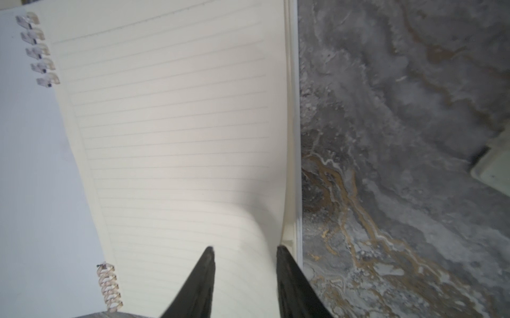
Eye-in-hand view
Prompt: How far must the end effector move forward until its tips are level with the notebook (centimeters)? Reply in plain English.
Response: In the pointing direction, the distance still to close between the jaws and the notebook is 5.9cm.

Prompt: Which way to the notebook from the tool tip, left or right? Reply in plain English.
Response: With the gripper as reference, the notebook sits to the left.

